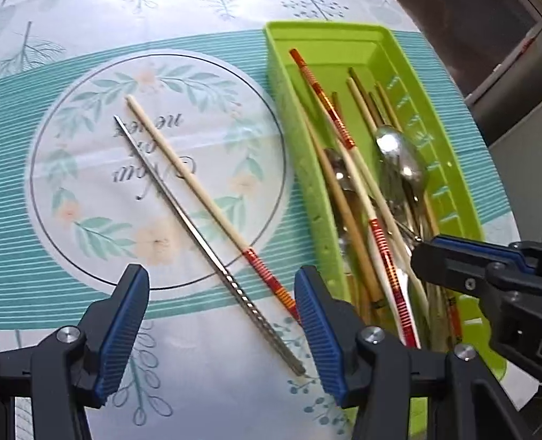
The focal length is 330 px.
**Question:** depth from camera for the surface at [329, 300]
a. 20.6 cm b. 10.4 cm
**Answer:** b. 10.4 cm

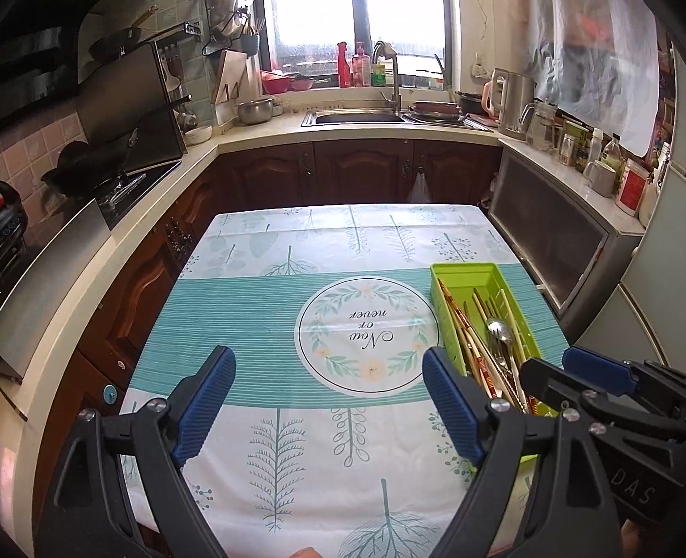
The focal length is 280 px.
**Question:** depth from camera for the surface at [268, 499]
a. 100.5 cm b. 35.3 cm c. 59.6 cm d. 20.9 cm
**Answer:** d. 20.9 cm

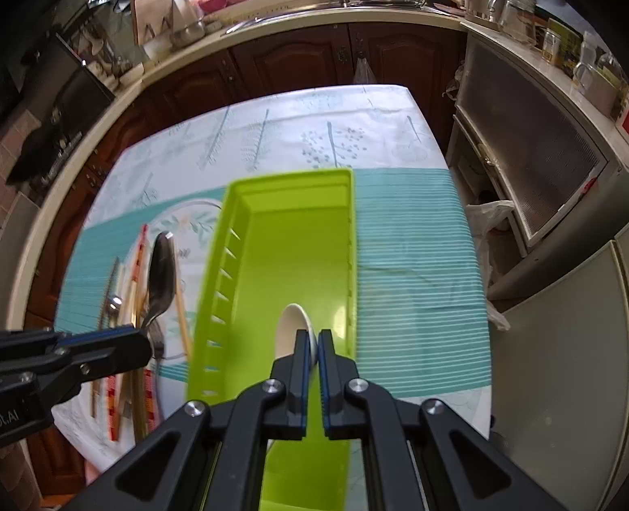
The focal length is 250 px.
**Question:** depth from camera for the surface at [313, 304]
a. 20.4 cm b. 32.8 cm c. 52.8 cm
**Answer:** a. 20.4 cm

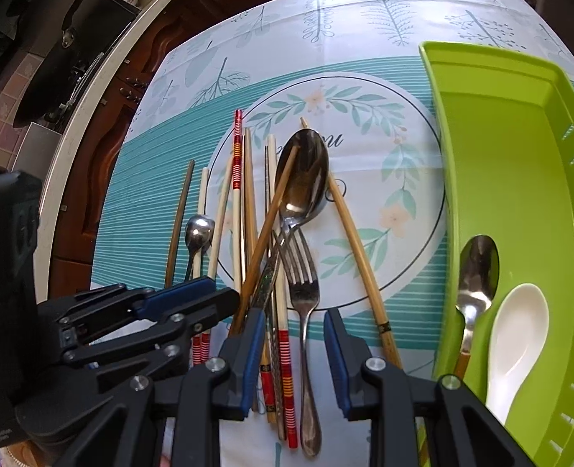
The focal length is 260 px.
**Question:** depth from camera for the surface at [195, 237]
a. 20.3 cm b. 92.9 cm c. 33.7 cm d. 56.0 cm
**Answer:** a. 20.3 cm

